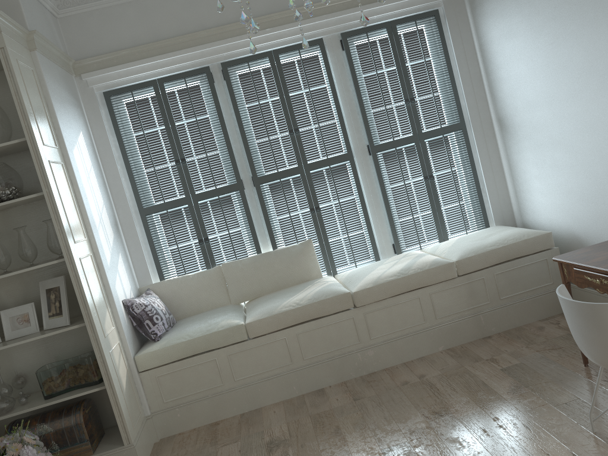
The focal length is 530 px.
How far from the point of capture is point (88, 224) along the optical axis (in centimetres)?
347

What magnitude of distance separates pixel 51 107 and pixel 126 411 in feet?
6.52

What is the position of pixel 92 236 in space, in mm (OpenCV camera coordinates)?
(-1394, 53, 3477)

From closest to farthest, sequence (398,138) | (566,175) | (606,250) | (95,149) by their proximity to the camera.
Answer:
1. (606,250)
2. (566,175)
3. (95,149)
4. (398,138)

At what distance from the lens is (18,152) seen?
336 cm

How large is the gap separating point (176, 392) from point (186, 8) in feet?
9.68

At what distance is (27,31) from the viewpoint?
329 cm

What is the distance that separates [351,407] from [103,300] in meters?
1.74

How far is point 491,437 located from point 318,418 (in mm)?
1102

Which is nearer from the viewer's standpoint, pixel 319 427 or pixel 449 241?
pixel 319 427

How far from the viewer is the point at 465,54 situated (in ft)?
14.8

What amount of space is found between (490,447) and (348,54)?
3.13 m

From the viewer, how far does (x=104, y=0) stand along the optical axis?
4.10m

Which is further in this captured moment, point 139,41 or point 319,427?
point 139,41

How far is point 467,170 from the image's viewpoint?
4626 mm

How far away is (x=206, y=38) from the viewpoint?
4.24 m

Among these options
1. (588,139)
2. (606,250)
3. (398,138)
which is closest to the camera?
(606,250)

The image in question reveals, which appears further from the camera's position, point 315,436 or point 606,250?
point 315,436

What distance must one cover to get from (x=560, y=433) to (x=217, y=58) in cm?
352

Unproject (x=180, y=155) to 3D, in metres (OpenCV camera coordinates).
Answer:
(-1.00, -0.59, 4.26)

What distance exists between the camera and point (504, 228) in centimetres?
427

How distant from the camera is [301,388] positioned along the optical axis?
12.3ft

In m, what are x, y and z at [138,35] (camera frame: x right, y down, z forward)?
(-1.32, -1.53, 4.19)
